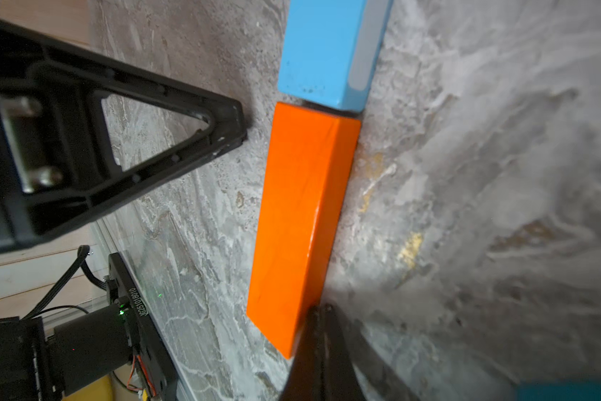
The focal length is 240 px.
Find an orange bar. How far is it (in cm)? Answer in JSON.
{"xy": [313, 138], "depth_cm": 7.3}
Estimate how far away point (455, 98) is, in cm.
6.2
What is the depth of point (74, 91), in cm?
8.1
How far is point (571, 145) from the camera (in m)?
0.050
